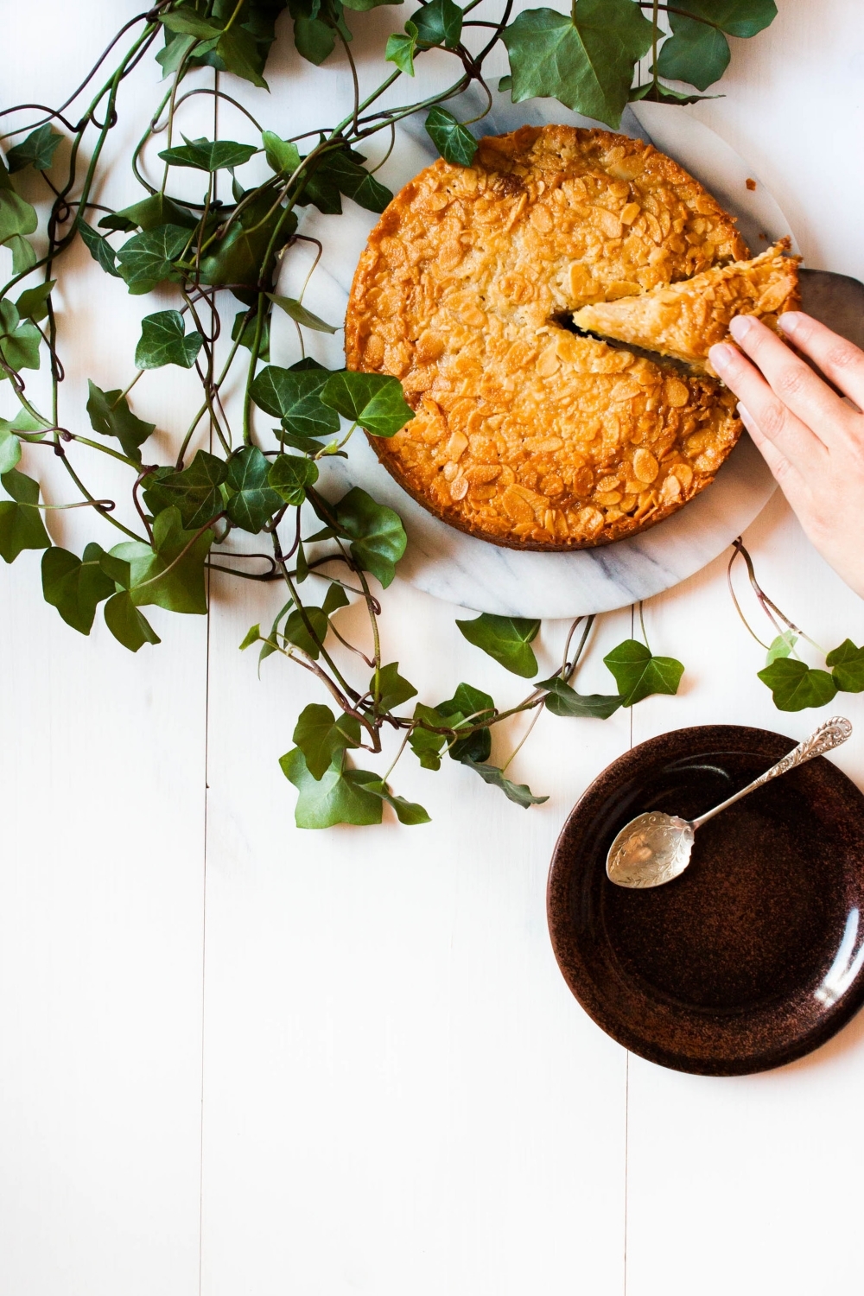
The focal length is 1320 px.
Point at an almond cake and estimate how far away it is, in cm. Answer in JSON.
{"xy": [517, 352], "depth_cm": 69.3}
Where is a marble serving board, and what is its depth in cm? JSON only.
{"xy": [483, 559], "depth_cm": 73.7}
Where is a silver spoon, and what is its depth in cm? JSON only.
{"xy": [674, 835], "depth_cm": 74.3}
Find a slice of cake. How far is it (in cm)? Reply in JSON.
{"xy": [700, 306], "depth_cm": 67.0}
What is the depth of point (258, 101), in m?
0.745
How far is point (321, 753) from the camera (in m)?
0.723
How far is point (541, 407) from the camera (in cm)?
69.2
